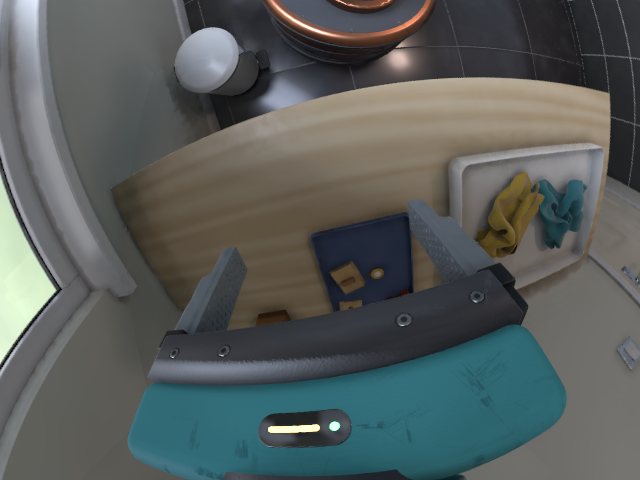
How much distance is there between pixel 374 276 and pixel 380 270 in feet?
0.061

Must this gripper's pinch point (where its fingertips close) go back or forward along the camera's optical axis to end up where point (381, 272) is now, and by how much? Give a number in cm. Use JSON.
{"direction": "forward", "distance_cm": 34.5}

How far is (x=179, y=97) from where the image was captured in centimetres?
73.9

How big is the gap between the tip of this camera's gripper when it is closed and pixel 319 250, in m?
0.326

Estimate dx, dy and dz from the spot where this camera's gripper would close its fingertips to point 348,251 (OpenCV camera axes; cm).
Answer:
(5.4, 2.4, 32.7)

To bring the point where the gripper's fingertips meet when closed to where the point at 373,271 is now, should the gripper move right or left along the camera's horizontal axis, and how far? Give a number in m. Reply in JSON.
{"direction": "right", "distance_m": 0.109}

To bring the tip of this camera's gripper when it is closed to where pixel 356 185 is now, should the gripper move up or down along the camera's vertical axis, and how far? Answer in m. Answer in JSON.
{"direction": "up", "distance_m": 0.093}

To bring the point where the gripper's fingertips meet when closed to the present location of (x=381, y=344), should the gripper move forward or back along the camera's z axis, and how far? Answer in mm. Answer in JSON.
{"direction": "back", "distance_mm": 100}

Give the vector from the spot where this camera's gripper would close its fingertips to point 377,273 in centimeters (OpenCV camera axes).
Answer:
(11.8, 7.1, 34.6)

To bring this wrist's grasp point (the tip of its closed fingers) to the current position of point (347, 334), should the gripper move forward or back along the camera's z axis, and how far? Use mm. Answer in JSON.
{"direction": "back", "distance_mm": 95}

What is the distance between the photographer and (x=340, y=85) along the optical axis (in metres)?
0.987

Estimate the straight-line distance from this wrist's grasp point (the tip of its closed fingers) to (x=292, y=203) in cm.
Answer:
29.2

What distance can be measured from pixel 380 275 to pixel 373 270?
0.021 m

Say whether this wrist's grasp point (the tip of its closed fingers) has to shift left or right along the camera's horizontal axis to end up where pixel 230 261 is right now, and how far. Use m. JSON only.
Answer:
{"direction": "left", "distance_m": 0.056}

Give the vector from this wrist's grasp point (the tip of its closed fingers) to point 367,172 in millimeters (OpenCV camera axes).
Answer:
(80, -114, 254)

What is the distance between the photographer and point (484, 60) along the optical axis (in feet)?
2.829

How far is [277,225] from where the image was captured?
0.454 m

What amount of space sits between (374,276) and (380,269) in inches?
0.80

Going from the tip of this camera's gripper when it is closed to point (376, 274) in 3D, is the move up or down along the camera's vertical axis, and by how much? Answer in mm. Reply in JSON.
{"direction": "down", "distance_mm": 73}

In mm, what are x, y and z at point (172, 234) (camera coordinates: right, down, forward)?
(-312, -12, 458)
